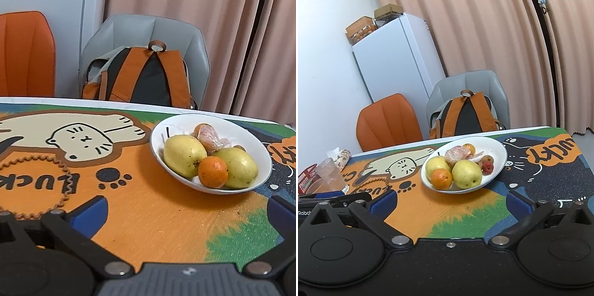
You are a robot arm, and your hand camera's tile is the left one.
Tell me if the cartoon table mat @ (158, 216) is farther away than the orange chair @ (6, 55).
no

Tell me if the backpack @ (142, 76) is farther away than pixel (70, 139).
yes

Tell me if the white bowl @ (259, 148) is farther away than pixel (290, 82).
no

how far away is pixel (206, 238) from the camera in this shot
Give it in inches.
roughly 11.2 inches

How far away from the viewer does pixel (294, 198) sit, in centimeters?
roughly 34.7 centimeters

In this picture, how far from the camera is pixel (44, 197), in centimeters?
roughly 30.8 centimeters

